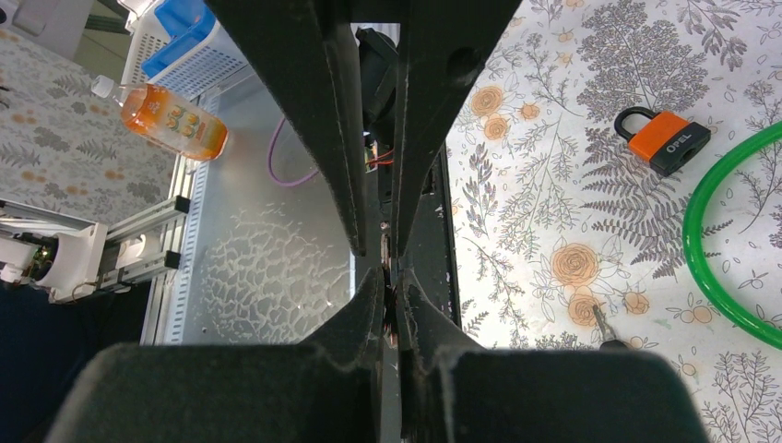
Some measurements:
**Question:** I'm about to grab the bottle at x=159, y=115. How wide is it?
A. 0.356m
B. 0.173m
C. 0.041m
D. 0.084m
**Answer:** D. 0.084m

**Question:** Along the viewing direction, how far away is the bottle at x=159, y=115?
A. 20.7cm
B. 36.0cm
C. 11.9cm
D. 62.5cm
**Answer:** D. 62.5cm

